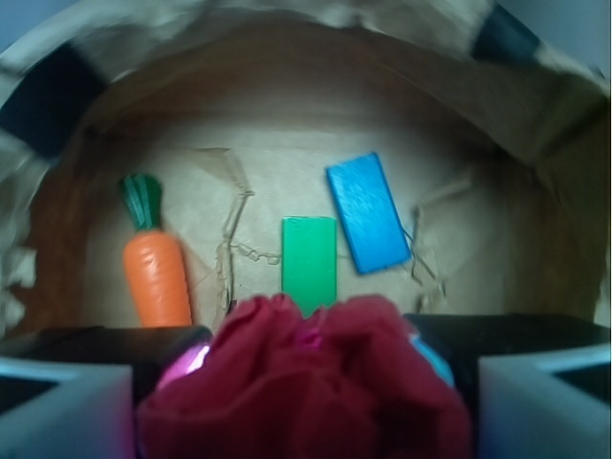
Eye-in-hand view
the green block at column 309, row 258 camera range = 6.6 in.
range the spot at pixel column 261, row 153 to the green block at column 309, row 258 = 2.7 in.
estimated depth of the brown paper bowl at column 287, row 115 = 7.3 in.
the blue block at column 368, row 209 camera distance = 6.6 in.
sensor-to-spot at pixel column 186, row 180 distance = 7.4 in.
